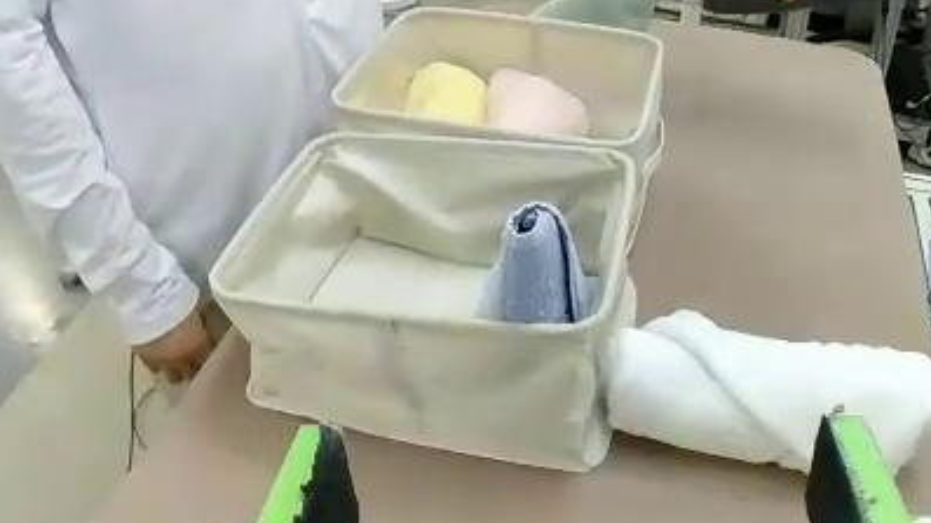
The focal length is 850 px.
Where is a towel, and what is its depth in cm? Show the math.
Position in the image: (700, 388)
Edges: (766, 460), (788, 342)
Span in the image = sqrt((788 - 766)^2 + (460 - 342)^2) = 120 px
Actual span: about 8.5 cm
Depth = focal length * actual span / span in the image = 850 * 8.5 / 120 = 60.2 cm
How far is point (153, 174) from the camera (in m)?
0.732
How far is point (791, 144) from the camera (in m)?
0.954
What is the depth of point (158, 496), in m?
0.542
